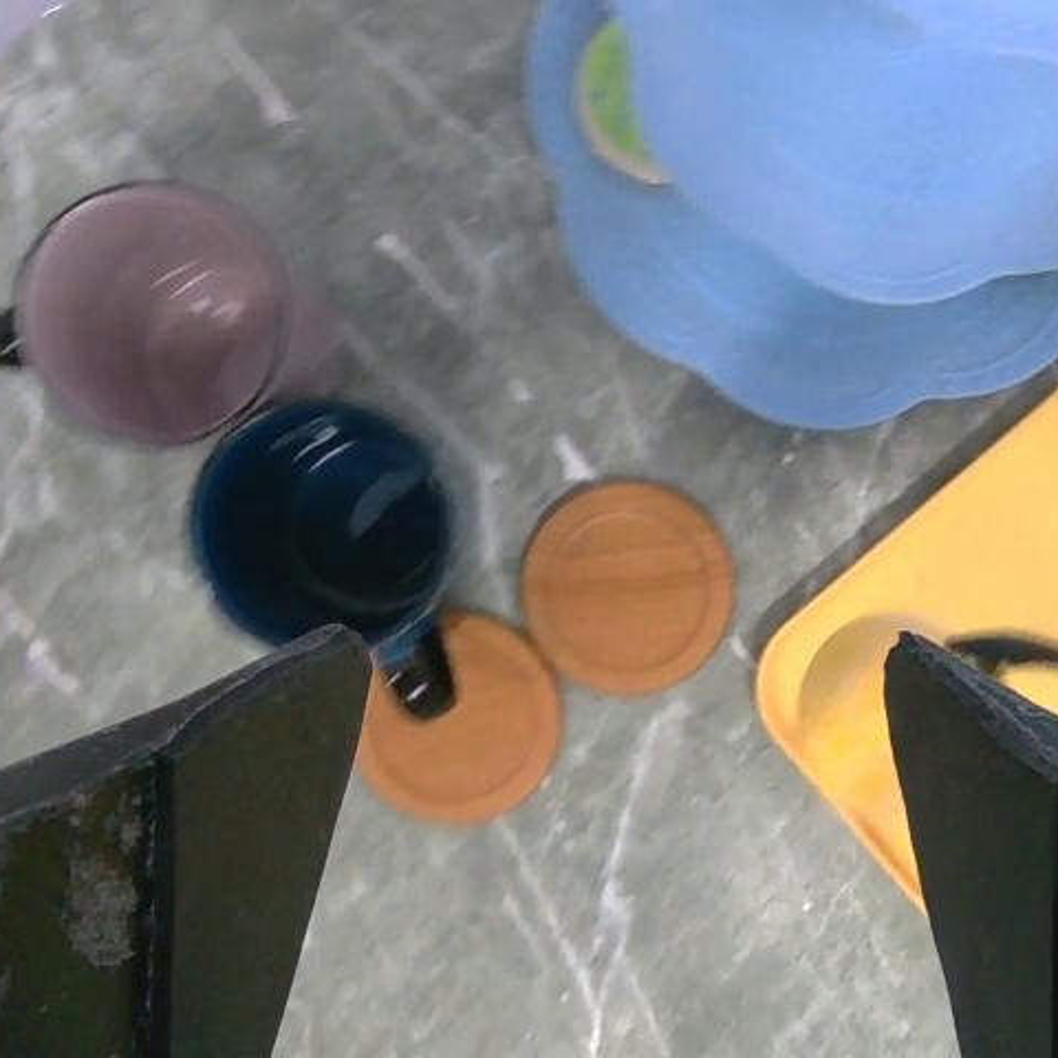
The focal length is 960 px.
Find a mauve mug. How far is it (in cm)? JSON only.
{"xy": [164, 329], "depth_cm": 37.9}
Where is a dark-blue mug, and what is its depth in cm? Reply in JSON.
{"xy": [320, 519], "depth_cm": 39.4}
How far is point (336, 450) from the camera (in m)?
0.39
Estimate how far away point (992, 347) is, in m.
0.40
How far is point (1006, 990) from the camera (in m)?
0.10
